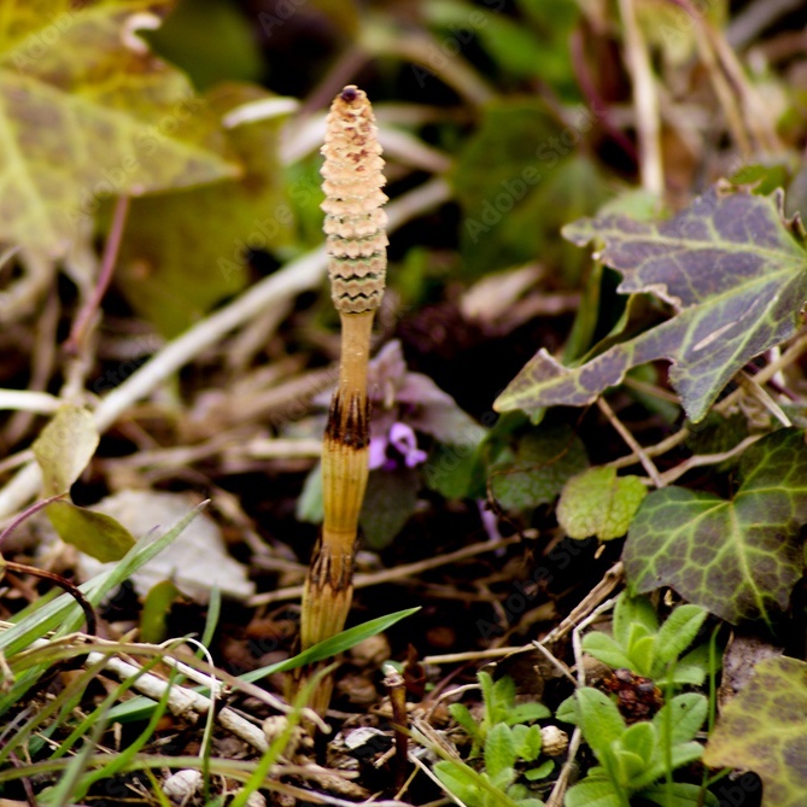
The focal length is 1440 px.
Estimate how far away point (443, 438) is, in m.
0.390
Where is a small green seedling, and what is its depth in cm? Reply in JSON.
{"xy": [653, 643], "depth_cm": 33.4}
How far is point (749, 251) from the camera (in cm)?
36.9
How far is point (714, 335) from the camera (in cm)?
35.7
